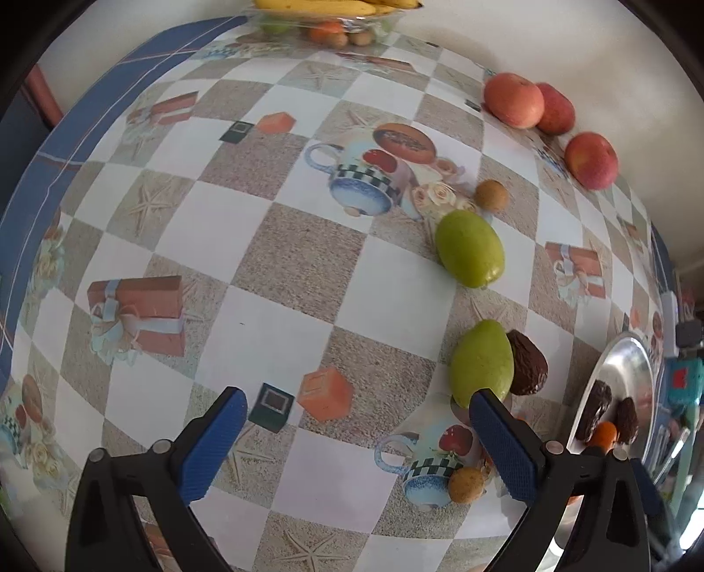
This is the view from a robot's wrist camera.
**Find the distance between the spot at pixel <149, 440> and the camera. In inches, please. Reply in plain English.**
In this image, the depth of the spot at pixel <149, 440> is roughly 4.6 in.

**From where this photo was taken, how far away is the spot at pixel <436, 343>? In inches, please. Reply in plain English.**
In this image, the depth of the spot at pixel <436, 343> is roughly 6.2 in.

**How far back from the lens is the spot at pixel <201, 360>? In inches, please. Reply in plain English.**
Along the camera's viewing axis, the spot at pixel <201, 360> is 5.3 in out.

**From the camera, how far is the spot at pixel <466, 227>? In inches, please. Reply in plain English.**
The spot at pixel <466, 227> is at a depth of 5.5 in.

